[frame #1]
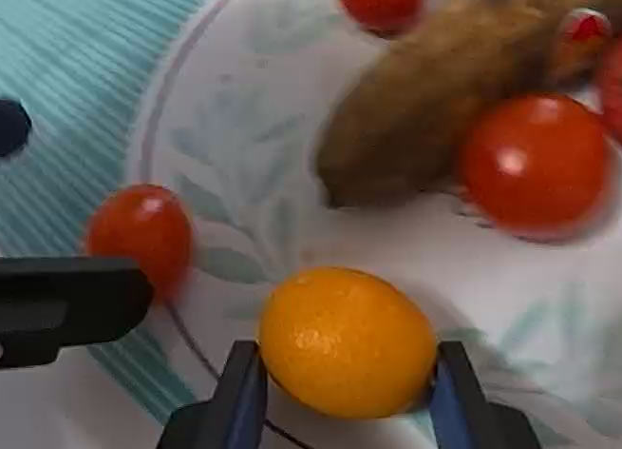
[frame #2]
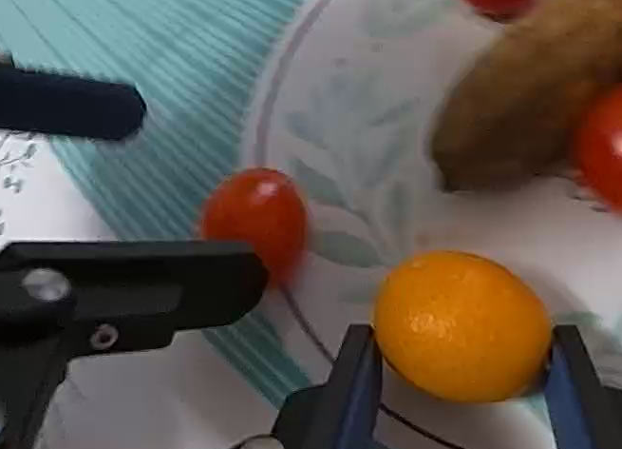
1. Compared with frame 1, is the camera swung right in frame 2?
no
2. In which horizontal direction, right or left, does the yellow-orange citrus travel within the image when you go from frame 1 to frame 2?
right
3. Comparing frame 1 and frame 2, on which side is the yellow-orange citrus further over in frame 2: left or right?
right
